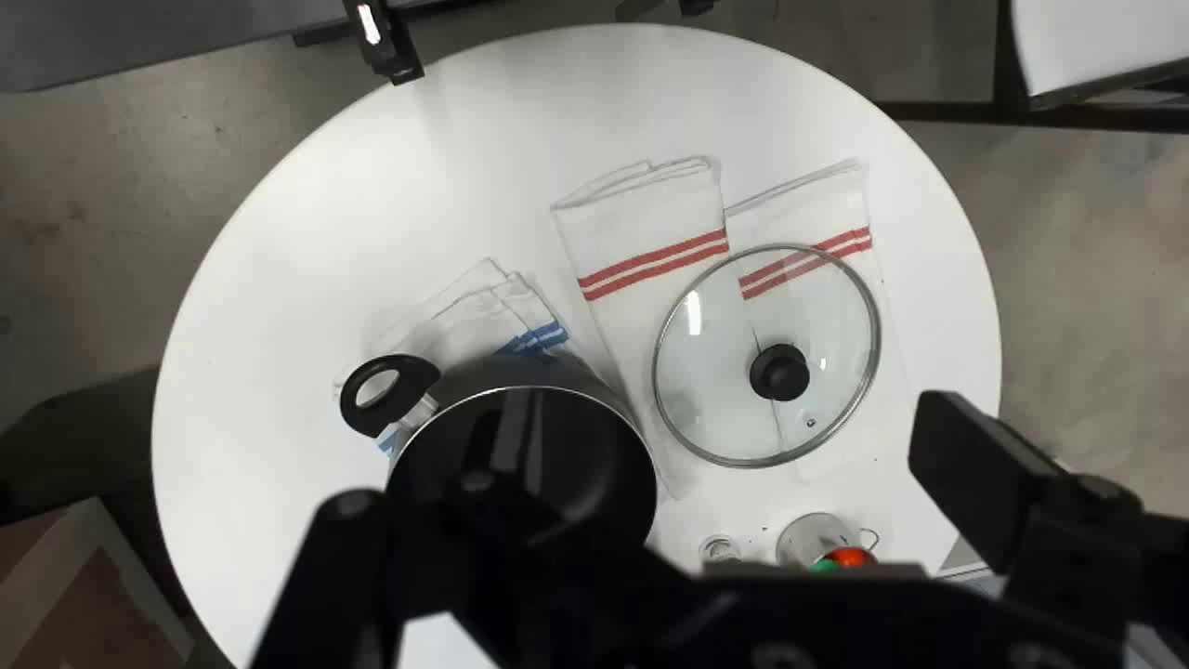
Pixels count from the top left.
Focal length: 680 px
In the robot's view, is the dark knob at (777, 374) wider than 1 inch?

Yes.

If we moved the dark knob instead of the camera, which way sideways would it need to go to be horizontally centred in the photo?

Left.

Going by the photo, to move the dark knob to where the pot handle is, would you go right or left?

Left.

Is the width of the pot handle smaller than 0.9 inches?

No.

